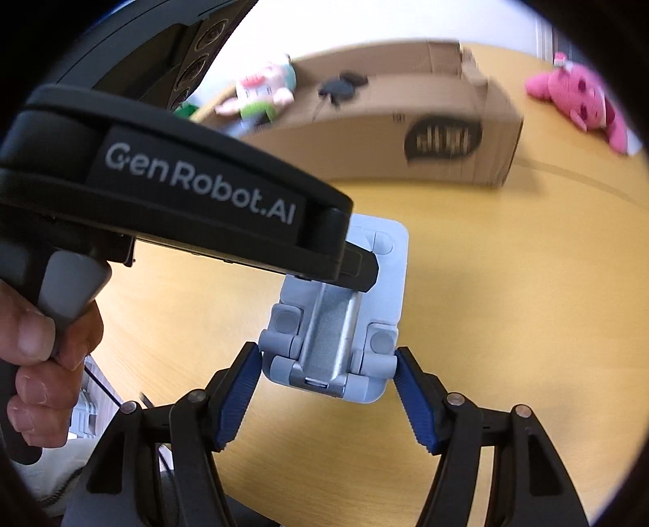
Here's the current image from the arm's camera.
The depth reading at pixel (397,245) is 0.12 m.
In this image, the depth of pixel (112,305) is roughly 0.32 m.
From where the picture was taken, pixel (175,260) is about 0.29 m away.
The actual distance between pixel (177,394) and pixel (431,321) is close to 0.24 m.
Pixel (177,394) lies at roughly 0.20 m from the camera.
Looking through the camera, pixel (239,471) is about 0.15 m away.
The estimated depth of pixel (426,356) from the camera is 0.15 m.
